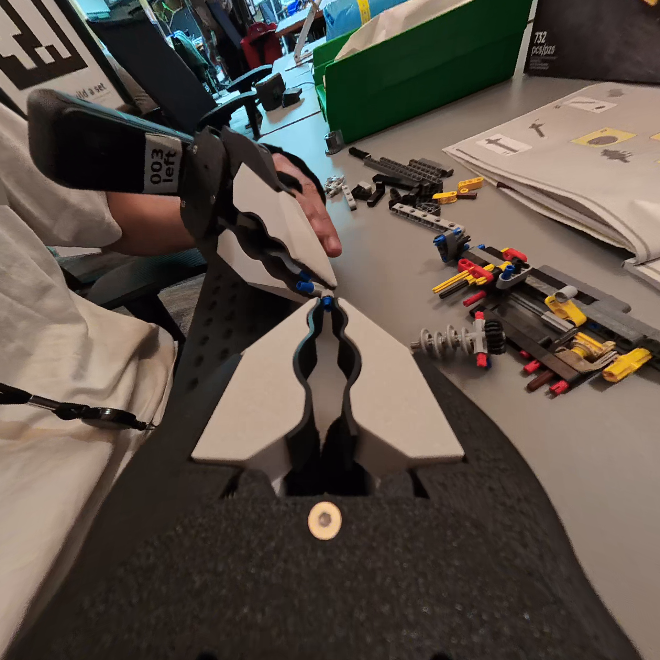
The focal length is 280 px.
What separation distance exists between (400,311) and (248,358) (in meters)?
0.152

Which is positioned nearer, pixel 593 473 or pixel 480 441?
pixel 480 441

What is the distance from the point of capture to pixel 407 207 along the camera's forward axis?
0.286 meters

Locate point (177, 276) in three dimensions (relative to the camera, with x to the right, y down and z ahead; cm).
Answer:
(-23.3, -8.2, 42.2)

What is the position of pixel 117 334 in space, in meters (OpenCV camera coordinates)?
(-0.218, 0.005, 0.283)

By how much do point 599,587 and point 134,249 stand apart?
1.639ft

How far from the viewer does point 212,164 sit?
0.189 m

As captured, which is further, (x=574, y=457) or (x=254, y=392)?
(x=574, y=457)

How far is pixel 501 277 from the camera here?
0.581 ft

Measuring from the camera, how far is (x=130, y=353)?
0.270 metres

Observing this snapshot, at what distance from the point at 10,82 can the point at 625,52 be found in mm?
847

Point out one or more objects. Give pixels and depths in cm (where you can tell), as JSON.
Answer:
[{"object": "blue pin", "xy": [326, 303]}, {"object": "open booklet", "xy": [571, 161], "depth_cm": 25.0}, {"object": "green bin", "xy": [428, 71], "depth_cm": 39.0}]

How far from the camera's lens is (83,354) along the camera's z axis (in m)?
0.238

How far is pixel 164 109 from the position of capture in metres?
1.007

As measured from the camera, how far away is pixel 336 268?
0.905ft

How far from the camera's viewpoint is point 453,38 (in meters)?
0.365

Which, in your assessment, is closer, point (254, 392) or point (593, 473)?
point (254, 392)

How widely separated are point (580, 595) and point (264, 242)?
20.9 cm
